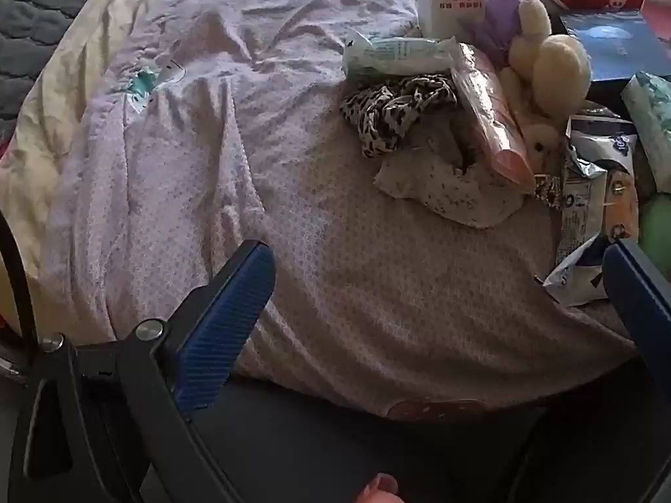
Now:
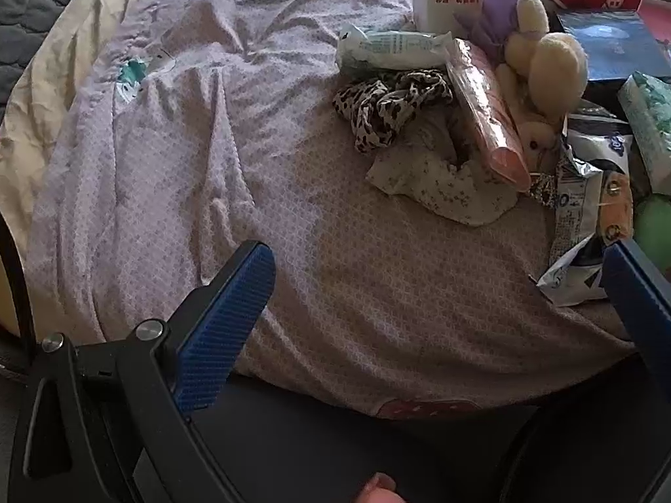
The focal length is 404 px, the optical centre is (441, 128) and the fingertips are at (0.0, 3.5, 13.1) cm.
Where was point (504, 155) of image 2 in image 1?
[508, 158]
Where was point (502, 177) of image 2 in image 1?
[506, 180]
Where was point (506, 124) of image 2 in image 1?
[510, 127]
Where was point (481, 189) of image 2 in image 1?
[487, 192]
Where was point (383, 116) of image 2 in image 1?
[388, 121]
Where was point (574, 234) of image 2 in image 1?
[579, 234]
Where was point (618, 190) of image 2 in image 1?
[622, 190]
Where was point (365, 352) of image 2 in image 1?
[374, 354]
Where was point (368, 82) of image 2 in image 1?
[374, 89]
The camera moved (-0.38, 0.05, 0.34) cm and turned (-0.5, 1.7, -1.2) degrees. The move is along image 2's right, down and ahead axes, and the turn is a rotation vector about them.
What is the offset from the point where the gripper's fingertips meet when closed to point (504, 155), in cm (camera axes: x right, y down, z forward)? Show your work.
Same point in image 1: (508, 158)
Lens distortion: too large to triangulate
Depth ≈ 19.0 cm
Right of the camera = (x - centre x) * depth / focal length = (504 - 441) * 19.0 / 404 = 3.0 cm
Down from the camera = (y - centre y) * depth / focal length = (155 - 128) * 19.0 / 404 = 1.3 cm
Offset = (right, down, depth) - fingertips = (3.0, 1.3, 19.0) - (0.0, 3.5, 13.1) = (3.0, -2.2, 5.9) cm
Between the fingers? no
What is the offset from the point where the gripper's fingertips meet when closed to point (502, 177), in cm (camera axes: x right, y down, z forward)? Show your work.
Same point in image 1: (506, 180)
Lens distortion: small
With the camera's turn undone = (506, 180) rotated by (0.5, -1.7, 1.2) degrees = (493, 177)
Shift in x = 493 - 502 = -9 px, too small to triangulate
Depth ≈ 20.0 cm
Right of the camera = (x - centre x) * depth / focal length = (502 - 441) * 20.0 / 404 = 3.0 cm
Down from the camera = (y - centre y) * depth / focal length = (177 - 128) * 20.0 / 404 = 2.4 cm
Offset = (right, down, depth) - fingertips = (3.0, 2.4, 20.0) - (0.0, 3.5, 13.1) = (3.0, -1.1, 6.9) cm
Between the fingers? no
